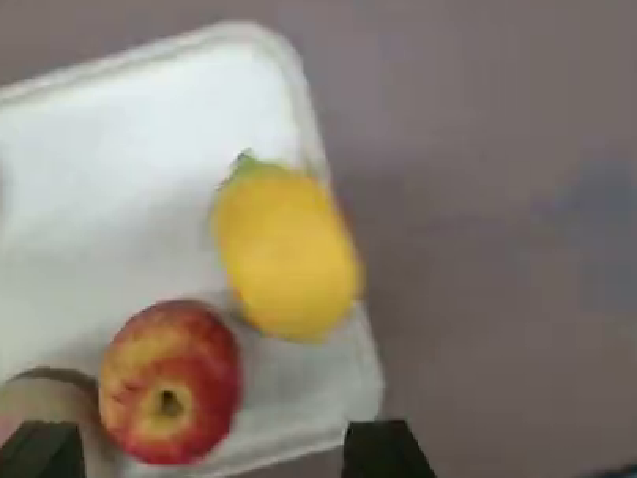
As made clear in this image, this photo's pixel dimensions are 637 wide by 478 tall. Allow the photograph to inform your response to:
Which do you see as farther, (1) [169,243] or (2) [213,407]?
(1) [169,243]

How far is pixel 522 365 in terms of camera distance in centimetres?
34.3

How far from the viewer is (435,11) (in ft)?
1.036

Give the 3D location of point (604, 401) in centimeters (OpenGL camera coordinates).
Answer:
(15.7, -9.0, -35.1)

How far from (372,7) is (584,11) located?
0.357ft

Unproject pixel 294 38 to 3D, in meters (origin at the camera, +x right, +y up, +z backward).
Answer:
(-0.013, 0.101, -0.308)

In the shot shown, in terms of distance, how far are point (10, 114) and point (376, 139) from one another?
0.611 feet

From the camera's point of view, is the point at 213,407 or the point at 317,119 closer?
the point at 213,407

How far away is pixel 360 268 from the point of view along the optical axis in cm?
32.6

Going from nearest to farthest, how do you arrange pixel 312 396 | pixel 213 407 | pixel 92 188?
pixel 213 407 < pixel 92 188 < pixel 312 396

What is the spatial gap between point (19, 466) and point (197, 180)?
0.695 ft

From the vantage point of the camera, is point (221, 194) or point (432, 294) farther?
point (432, 294)

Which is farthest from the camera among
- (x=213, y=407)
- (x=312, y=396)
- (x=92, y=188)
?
(x=312, y=396)

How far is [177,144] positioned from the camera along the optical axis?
305 millimetres

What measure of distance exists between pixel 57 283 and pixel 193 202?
83 mm

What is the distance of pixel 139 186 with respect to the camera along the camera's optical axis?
1.002ft

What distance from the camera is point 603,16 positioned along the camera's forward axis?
32.7 centimetres

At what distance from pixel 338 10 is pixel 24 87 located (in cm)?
16.1

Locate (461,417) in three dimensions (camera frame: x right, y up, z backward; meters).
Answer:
(0.077, -0.098, -0.342)

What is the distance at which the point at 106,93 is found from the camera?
0.977 feet

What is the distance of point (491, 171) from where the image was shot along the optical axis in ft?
1.078

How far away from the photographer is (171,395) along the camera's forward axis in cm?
26.5

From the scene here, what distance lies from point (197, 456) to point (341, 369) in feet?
0.302
